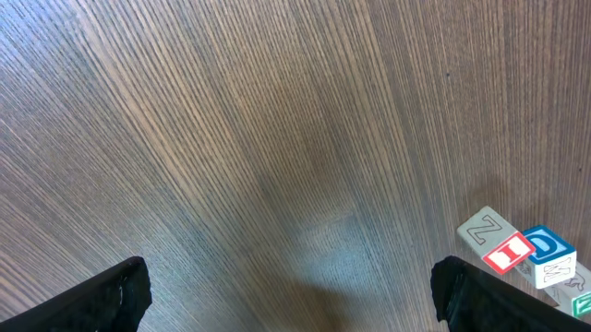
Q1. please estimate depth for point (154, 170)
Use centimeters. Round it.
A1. 18 cm

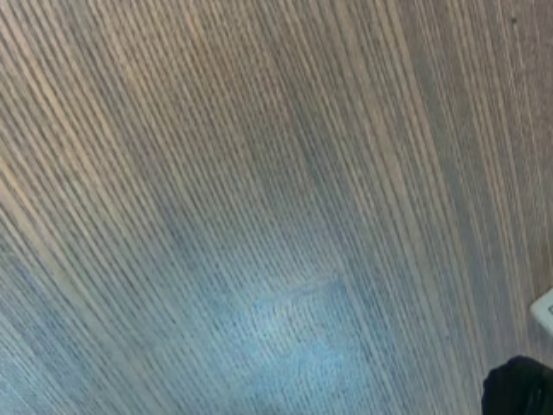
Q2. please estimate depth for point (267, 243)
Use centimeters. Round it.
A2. 20 cm

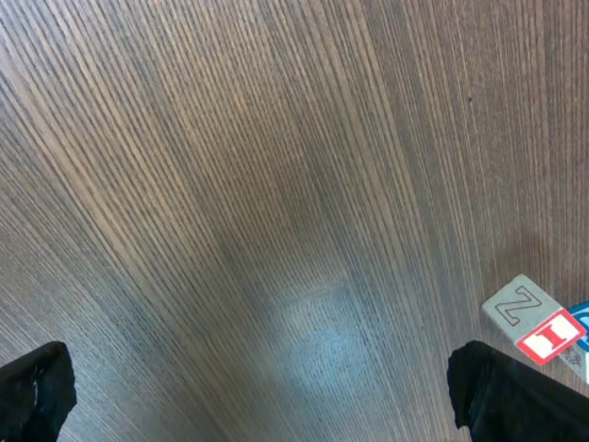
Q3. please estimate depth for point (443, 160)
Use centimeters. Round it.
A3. 19 cm

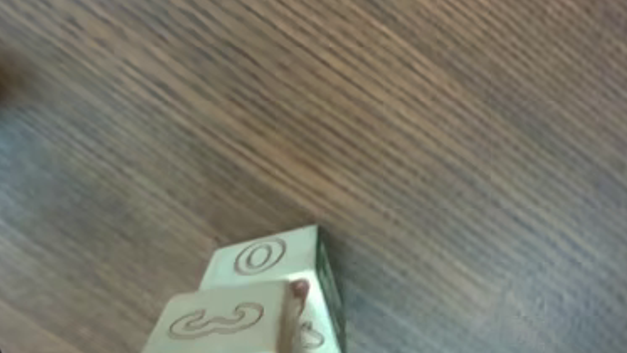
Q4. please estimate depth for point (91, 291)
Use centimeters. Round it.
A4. 16 cm

